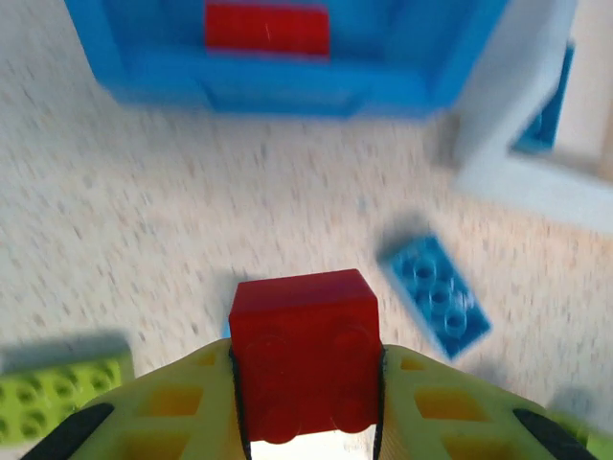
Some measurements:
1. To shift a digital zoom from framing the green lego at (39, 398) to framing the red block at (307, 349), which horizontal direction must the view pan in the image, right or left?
Right.
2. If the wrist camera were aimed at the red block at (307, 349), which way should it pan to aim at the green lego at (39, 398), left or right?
Left.
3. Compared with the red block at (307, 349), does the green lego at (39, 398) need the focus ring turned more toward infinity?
Yes.
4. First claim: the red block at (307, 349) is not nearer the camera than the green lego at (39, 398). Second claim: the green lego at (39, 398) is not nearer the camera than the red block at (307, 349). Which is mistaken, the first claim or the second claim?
The first claim.
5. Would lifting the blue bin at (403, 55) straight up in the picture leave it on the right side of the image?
Yes.
